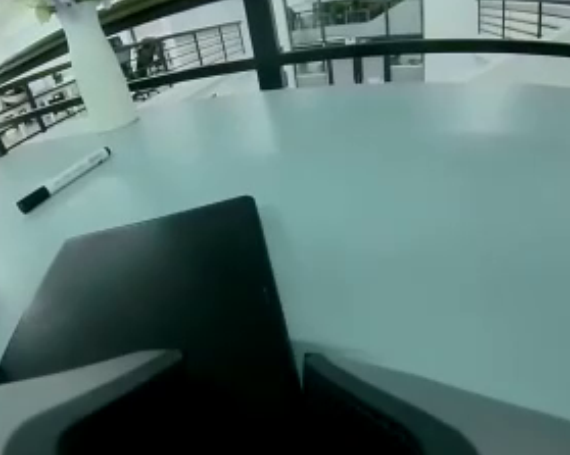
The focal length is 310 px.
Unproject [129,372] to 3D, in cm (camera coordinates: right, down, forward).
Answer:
(-4.8, 4.7, 8.6)

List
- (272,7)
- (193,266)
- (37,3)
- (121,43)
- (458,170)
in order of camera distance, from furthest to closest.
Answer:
(121,43) → (272,7) → (37,3) → (458,170) → (193,266)

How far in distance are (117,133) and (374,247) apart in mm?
499

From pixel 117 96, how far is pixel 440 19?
22.295 ft

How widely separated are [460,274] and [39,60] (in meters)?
1.245

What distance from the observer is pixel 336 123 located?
0.357m

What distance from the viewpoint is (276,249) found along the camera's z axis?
19.3cm

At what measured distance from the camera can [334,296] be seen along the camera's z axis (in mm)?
158

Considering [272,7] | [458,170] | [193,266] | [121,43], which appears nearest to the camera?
[193,266]

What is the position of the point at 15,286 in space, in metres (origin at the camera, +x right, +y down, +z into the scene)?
(-0.208, 0.051, 0.188)

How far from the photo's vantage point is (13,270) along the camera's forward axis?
0.673 ft

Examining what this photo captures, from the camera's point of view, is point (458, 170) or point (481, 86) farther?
point (481, 86)

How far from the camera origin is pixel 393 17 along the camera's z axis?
220.44 inches

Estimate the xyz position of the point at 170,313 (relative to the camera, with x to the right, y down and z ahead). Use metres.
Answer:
(-0.053, 0.041, 0.136)

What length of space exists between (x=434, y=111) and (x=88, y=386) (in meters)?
0.413

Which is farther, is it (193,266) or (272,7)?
(272,7)

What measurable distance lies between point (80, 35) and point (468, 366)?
658 millimetres

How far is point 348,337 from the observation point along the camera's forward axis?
0.138 m

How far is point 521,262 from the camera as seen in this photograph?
155 millimetres

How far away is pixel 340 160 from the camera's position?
27.7 cm

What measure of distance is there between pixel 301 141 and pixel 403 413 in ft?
0.944

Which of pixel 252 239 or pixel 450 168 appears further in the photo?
pixel 450 168

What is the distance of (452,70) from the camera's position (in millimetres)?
4849
